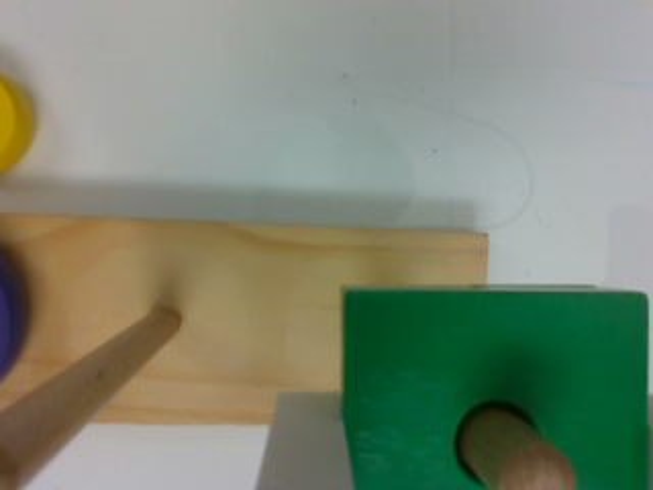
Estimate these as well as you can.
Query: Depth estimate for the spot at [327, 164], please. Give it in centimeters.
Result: 29.0 cm
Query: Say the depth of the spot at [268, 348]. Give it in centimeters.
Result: 27.0 cm
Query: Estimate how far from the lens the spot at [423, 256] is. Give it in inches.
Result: 10.6 in
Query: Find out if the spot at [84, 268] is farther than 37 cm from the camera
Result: Nope
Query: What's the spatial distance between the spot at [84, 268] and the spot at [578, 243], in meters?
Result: 0.222 m
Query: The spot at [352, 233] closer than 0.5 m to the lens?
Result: Yep
